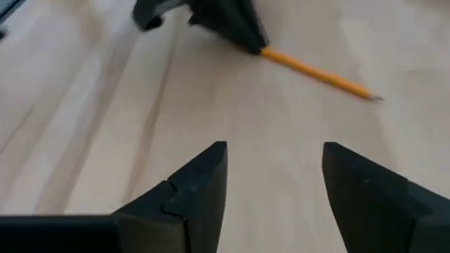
Question: Does the hand's line of travel pass the pencil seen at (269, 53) at a distance of 0.03 metres or less?
Answer: Yes

Question: Looking at this photo, what's the depth of the pencil, in metres?
Answer: 0.319 metres

